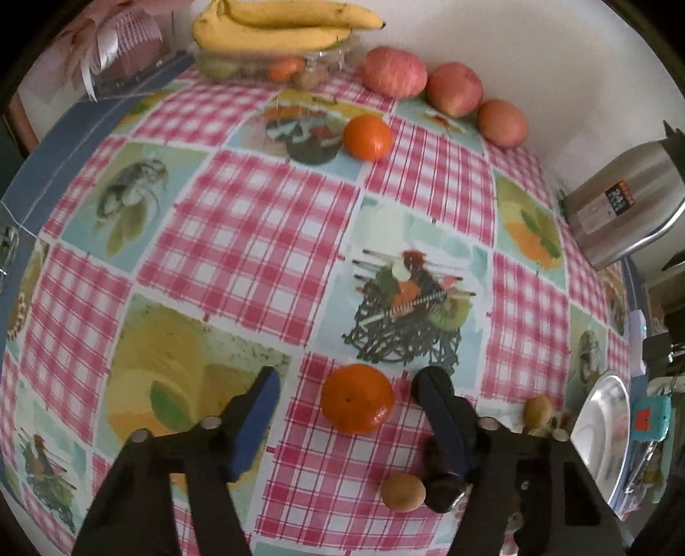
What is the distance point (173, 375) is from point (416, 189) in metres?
0.221

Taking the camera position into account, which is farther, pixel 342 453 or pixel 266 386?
pixel 342 453

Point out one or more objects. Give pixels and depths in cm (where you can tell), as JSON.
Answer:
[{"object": "tangerine", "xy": [357, 397], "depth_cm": 11.8}, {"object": "steel kettle", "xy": [620, 205]}]

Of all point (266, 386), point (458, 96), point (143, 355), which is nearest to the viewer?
point (266, 386)

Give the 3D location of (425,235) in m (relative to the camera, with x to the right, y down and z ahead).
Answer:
(0.059, -0.049, 0.188)

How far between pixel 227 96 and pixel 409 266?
0.255 metres

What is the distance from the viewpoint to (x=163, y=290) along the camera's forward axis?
0.136m

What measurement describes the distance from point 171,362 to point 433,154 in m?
0.275

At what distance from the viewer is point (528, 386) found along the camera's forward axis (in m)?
0.174

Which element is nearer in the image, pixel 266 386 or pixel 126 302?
pixel 266 386

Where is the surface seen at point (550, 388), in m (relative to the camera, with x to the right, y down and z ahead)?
(0.187, 0.081, 0.179)

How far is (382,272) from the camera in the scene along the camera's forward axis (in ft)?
0.564

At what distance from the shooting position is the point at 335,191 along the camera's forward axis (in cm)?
18.2

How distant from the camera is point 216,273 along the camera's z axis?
0.147 meters

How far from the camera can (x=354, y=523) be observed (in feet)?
0.396

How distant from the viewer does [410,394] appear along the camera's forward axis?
0.153 metres

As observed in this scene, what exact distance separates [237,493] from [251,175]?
8.39 inches

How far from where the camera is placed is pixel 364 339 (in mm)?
157
